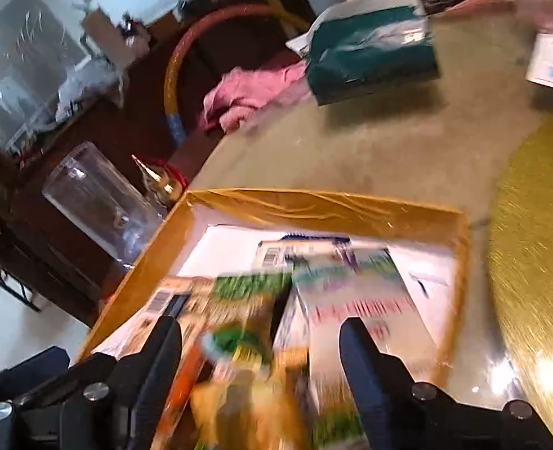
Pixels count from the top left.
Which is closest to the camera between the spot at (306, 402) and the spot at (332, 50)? the spot at (306, 402)
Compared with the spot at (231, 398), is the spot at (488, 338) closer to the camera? no
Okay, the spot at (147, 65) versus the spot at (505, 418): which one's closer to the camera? the spot at (505, 418)
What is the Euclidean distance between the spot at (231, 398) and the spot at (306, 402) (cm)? approximately 3.3 centimeters
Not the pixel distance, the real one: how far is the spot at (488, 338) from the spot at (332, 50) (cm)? approximately 28.7 centimeters
